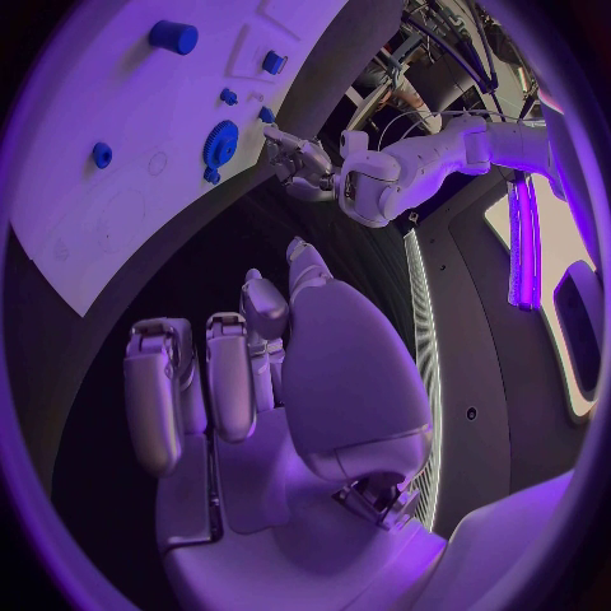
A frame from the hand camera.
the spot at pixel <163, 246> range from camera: 0.22 m.
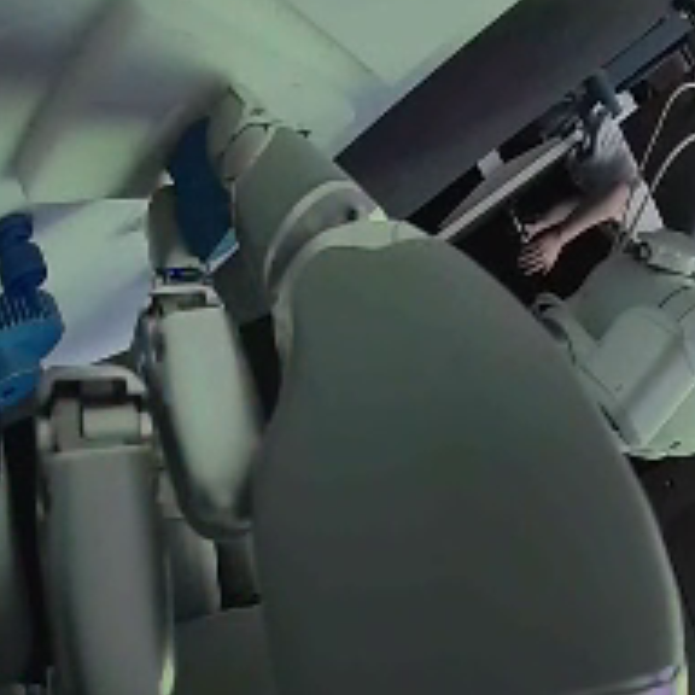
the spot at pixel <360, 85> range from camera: 0.17 m.
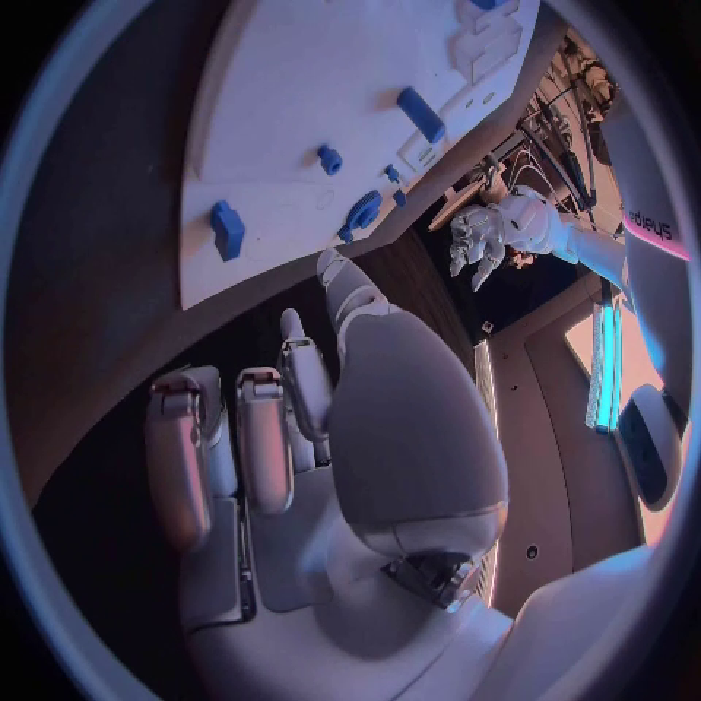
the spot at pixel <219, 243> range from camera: 0.10 m.
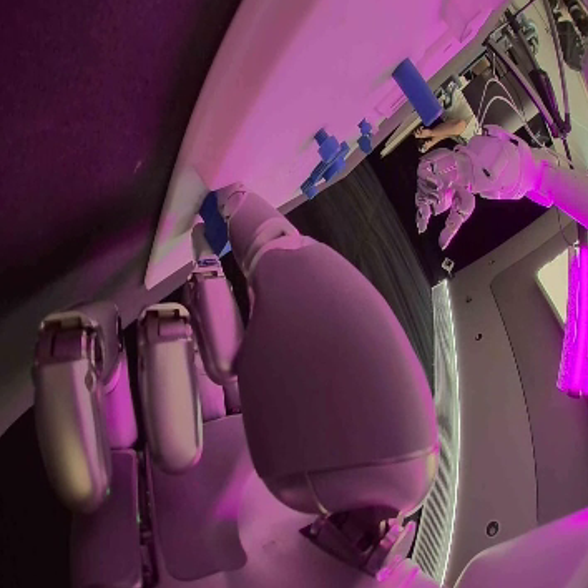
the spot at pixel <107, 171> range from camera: 0.05 m.
